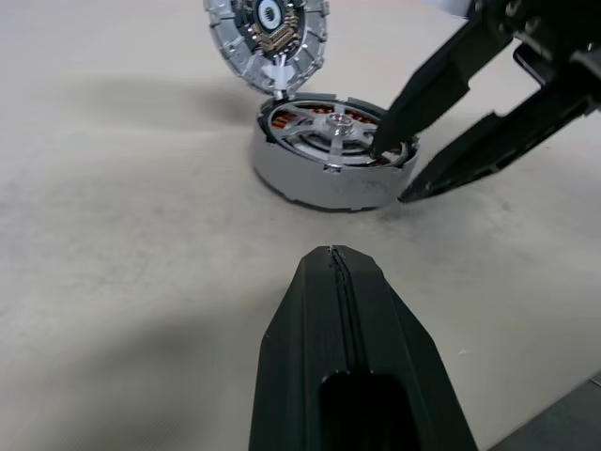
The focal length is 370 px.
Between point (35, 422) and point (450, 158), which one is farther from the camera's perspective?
point (450, 158)

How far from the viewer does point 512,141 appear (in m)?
0.138

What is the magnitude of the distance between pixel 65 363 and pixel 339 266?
9.6cm

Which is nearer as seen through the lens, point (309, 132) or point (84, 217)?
point (84, 217)

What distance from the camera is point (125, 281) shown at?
14.3 centimetres

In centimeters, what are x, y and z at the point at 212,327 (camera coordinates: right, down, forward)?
(-3.0, 3.6, 13.3)

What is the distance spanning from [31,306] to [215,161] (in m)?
0.119

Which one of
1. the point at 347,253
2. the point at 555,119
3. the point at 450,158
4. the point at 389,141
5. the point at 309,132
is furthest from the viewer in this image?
the point at 309,132

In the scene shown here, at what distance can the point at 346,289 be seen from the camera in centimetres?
7.1

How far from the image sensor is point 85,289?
0.137m

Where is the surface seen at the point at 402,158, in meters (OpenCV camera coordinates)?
(0.055, -0.036, 0.194)

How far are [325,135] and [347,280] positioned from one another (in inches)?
5.70

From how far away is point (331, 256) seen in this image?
85mm

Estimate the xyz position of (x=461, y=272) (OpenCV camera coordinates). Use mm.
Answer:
(77, 21, 173)

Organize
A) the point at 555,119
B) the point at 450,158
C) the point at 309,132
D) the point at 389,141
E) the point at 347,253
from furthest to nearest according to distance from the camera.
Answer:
the point at 309,132 > the point at 389,141 > the point at 450,158 > the point at 555,119 > the point at 347,253

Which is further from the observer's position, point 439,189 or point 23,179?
point 23,179

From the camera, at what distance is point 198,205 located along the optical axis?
0.601 ft

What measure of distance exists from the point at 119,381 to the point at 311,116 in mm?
168

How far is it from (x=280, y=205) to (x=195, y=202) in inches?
1.67

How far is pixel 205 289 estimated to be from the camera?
0.475ft

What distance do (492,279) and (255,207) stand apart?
11.9cm

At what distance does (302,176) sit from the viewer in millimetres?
182

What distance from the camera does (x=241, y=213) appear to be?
183 millimetres
